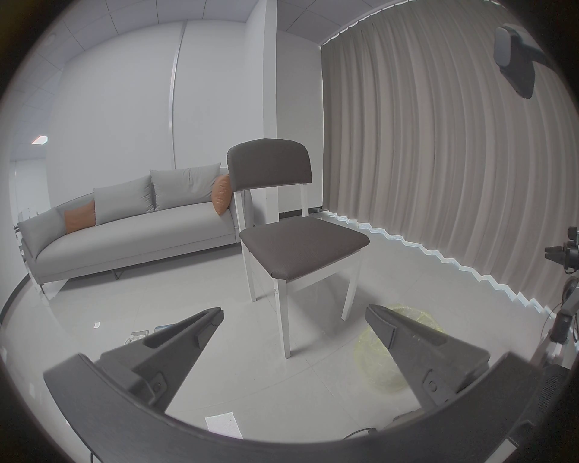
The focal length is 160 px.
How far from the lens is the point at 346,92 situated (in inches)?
61.43

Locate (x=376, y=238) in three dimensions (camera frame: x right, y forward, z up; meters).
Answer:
(0.929, 1.564, -0.066)

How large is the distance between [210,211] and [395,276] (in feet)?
4.660

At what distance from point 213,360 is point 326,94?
3.070 m

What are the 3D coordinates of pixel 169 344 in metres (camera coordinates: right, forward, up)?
(-0.051, 0.046, -0.047)

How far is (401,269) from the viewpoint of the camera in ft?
3.280

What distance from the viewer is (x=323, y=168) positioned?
2335mm

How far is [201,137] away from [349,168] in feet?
6.097

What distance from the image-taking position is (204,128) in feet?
4.653

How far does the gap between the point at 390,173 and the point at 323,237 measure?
152.8 centimetres

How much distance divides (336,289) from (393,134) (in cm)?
167.2

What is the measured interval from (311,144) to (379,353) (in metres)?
2.415

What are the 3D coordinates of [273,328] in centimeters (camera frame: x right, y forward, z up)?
(-7.7, 65.4, -44.7)

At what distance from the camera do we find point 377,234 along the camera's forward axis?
1644mm

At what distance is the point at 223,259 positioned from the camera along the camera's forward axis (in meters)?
1.229

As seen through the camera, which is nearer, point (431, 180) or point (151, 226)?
point (151, 226)

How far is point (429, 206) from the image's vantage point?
1161 mm

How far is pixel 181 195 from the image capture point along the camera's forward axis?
1.279 metres

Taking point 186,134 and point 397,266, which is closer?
point 397,266

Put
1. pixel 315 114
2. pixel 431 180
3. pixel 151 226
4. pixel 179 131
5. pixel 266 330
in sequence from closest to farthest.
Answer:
pixel 266 330 < pixel 151 226 < pixel 431 180 < pixel 179 131 < pixel 315 114

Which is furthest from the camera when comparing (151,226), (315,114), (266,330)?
(315,114)

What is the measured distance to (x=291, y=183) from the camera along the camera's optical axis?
696 millimetres

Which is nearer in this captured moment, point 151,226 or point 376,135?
point 151,226
